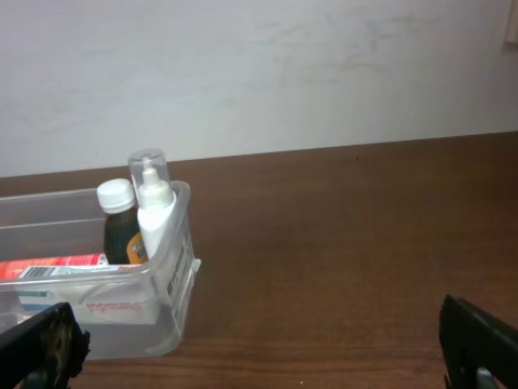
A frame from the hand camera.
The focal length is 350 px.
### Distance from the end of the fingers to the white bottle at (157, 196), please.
221mm

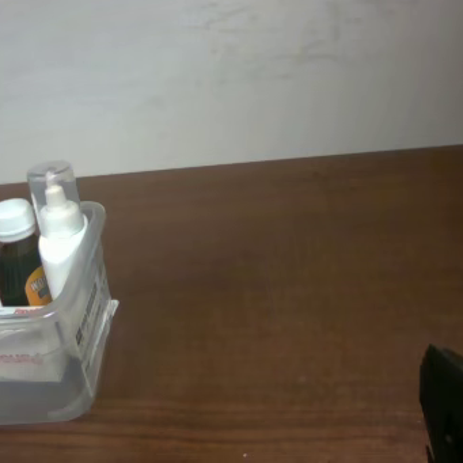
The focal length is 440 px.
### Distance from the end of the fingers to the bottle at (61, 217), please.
221mm

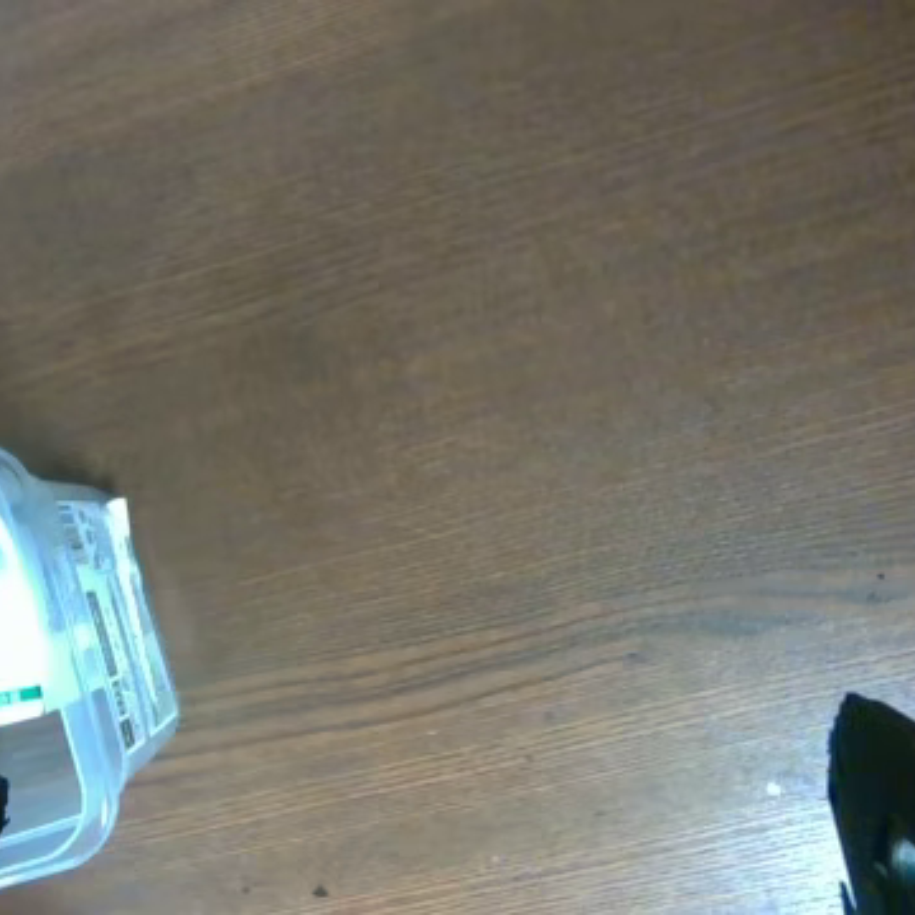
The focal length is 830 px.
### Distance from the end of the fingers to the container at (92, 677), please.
191mm

